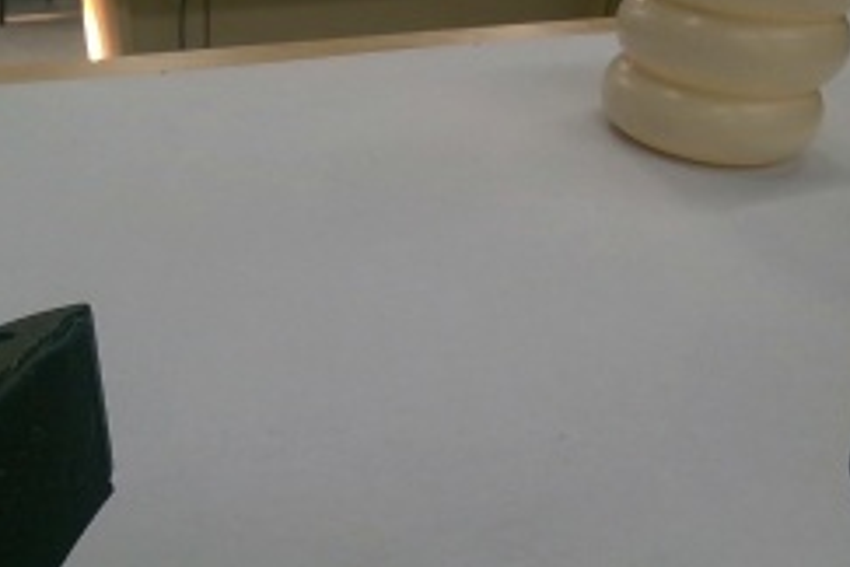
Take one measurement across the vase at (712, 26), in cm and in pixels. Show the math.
Real span ≈ 10.2 cm
Endpoints: (619, 4), (847, 58)
Span in the image = √((847 − 619)² + (58 − 4)²) = 234 px
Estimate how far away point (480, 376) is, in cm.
21.9
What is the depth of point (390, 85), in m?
0.418
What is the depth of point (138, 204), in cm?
29.0
